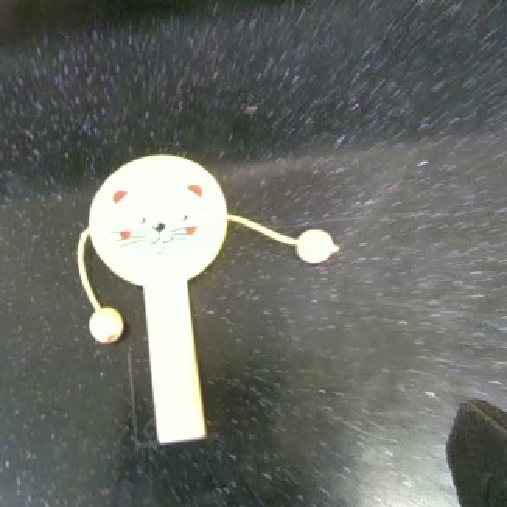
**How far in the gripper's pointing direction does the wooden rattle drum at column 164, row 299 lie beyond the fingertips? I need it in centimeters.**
around 7.2 centimeters

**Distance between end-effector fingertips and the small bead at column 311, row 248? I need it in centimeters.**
around 9.3 centimeters

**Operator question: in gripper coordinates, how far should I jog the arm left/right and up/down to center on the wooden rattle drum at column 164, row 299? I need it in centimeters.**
left by 1.7 centimeters, then down by 2.5 centimeters

